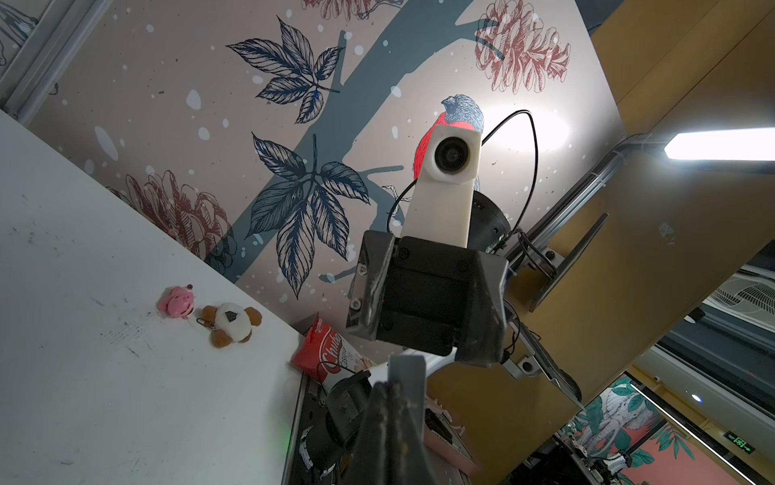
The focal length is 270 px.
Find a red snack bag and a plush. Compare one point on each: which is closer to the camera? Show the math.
Red snack bag: at (327, 352), depth ≈ 61.0 cm
Plush: at (232, 322), depth ≈ 48.5 cm
Compare the depths: 48.5 < 61.0
Closer: plush
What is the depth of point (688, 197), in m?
0.839
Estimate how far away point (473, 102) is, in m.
0.612
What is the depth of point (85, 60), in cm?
52.6
